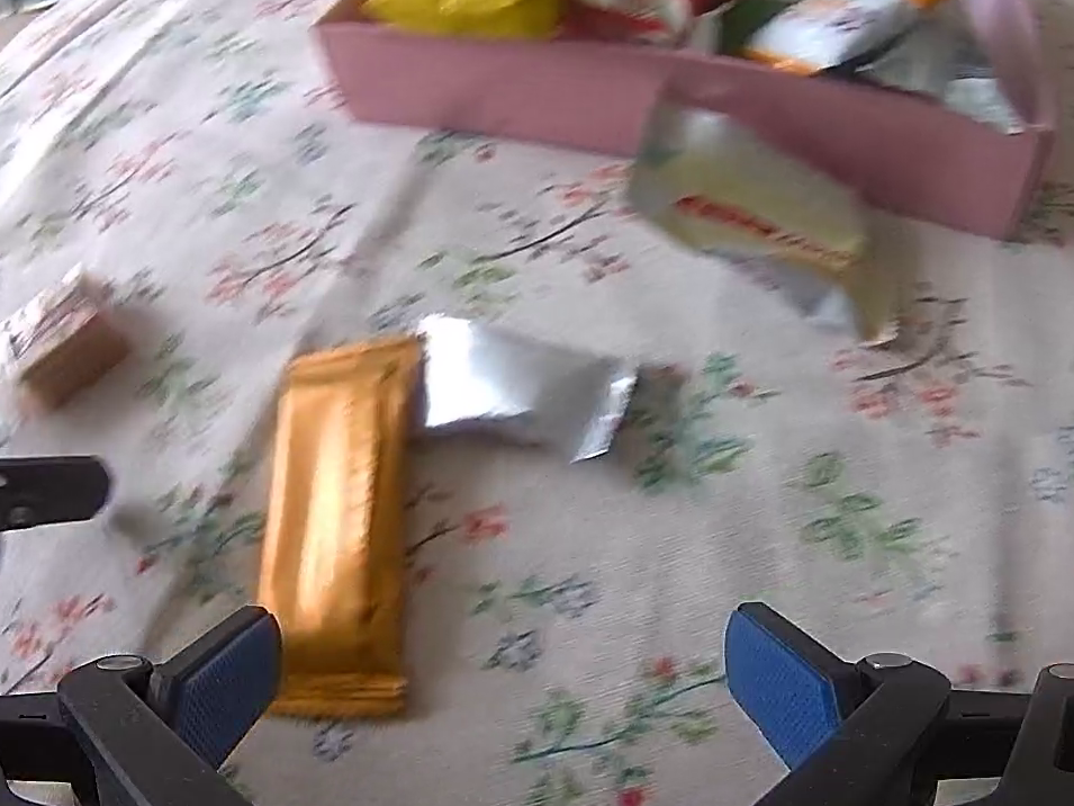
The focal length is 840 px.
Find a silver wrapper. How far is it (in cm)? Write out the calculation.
Pixel: (501, 383)
Edges: (423, 371), (625, 412)
Size in the image = √((625 − 423)² + (412 − 371)²) = 206 px
True size ≈ 5.5 cm
Depth = focal length × true size / size in the image = 840 × 5.5 / 206 = 22.4 cm
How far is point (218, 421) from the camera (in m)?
0.232
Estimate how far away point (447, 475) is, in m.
0.213
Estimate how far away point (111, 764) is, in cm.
6.8
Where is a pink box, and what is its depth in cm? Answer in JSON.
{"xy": [919, 159], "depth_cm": 22.3}
